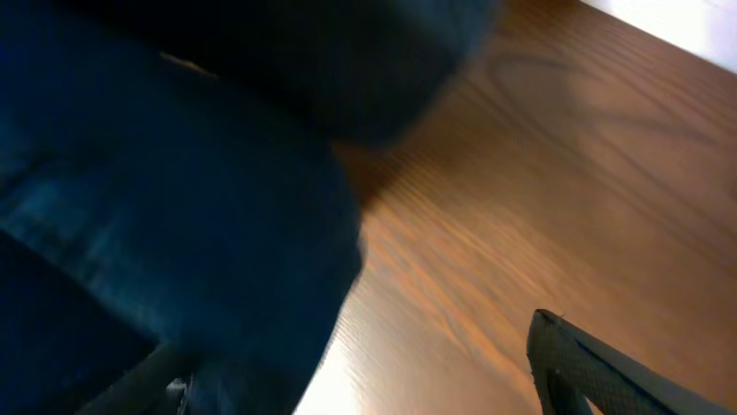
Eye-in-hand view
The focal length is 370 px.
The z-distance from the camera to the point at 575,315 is 32.4 cm.
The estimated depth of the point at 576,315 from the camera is 32.4 cm.
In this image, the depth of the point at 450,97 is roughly 39.3 cm.
